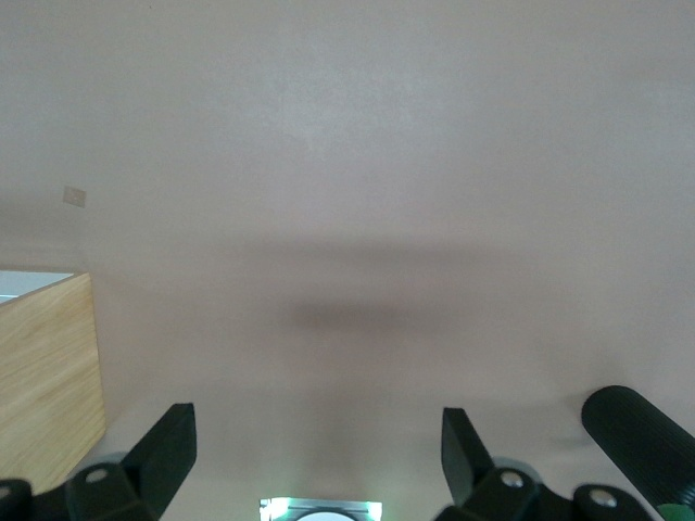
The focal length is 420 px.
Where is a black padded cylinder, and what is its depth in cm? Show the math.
Position in the image: (647, 445)
Edges: (621, 469), (674, 423)
Span in the image = sqrt((674 - 621)^2 + (469 - 423)^2) = 70 px
Actual span: about 9.0 cm
Depth = focal length * actual span / span in the image = 420 * 9.0 / 70 = 54.0 cm
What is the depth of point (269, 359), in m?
0.613
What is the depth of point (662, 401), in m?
0.630
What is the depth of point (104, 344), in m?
0.609
